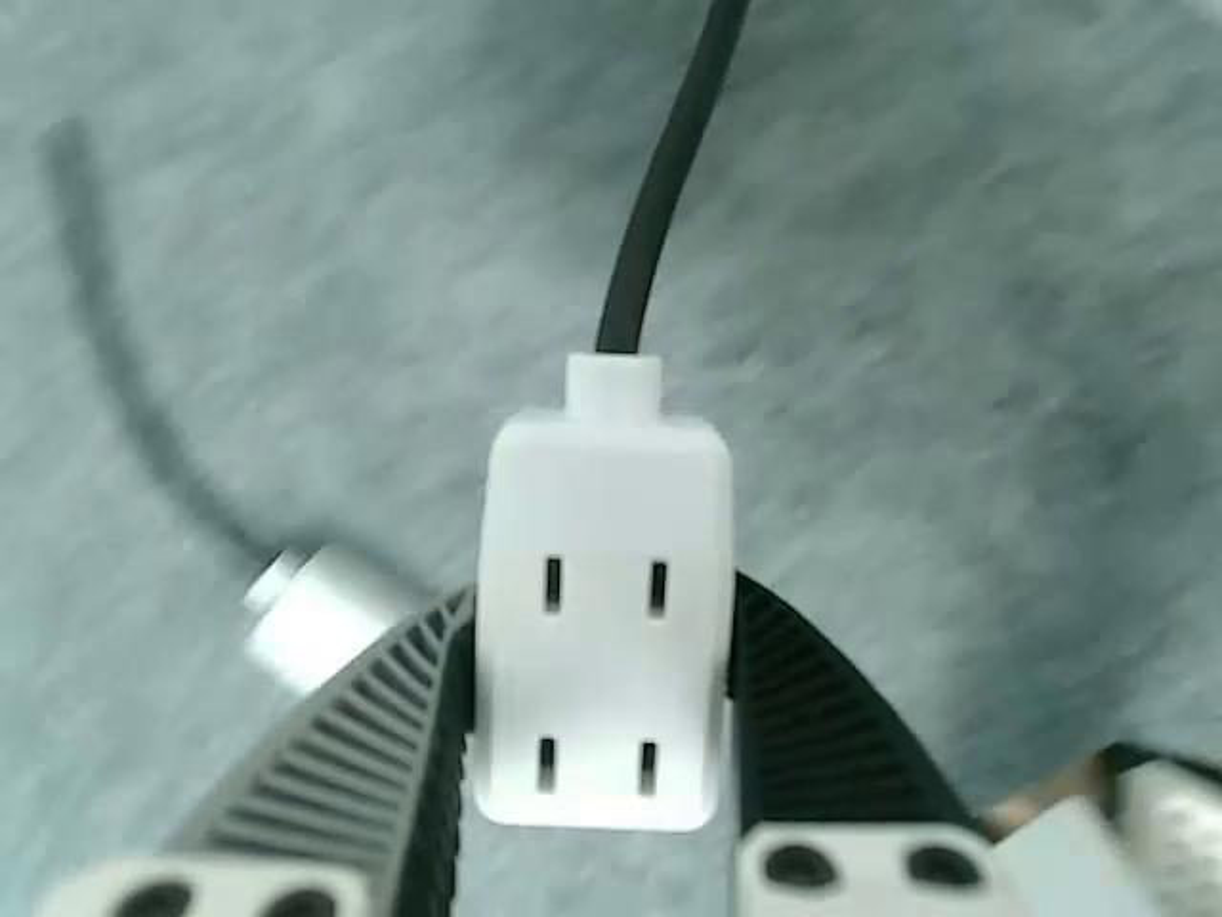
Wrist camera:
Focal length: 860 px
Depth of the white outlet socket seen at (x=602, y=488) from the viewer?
Depth: 10.8 cm.
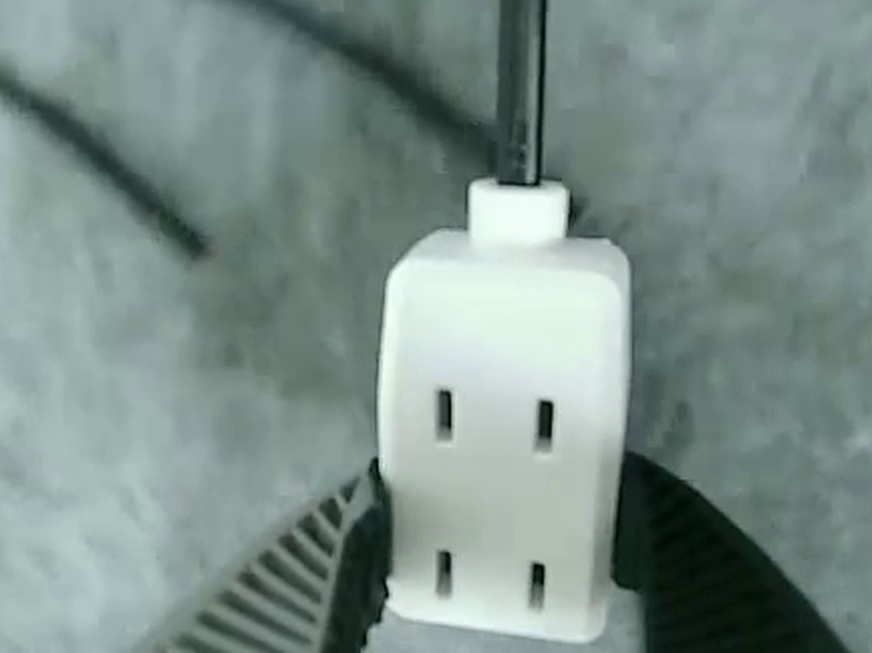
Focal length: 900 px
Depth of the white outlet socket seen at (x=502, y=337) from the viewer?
Depth: 10.5 cm.
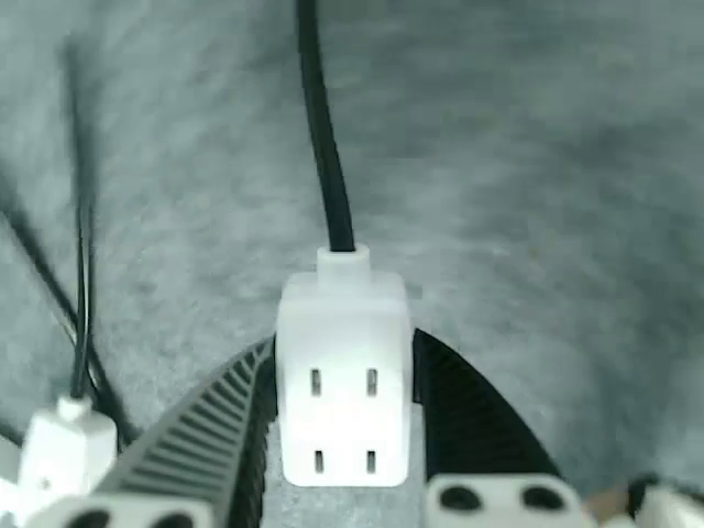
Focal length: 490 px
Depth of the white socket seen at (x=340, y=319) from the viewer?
Depth: 11.0 cm.
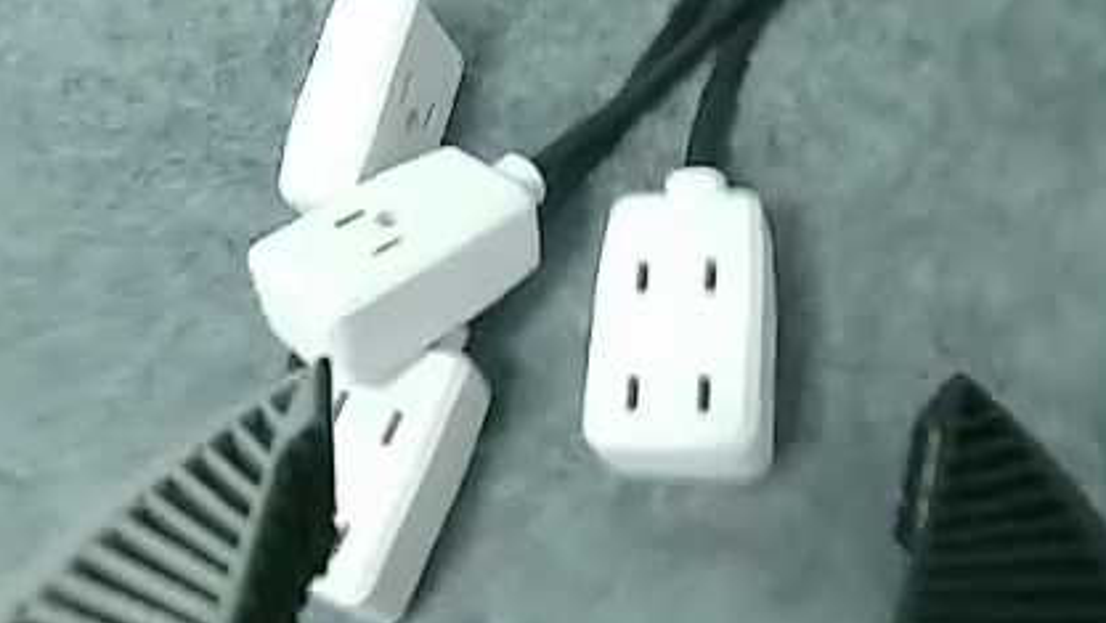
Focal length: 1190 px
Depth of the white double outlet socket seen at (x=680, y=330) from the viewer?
Depth: 18.4 cm.
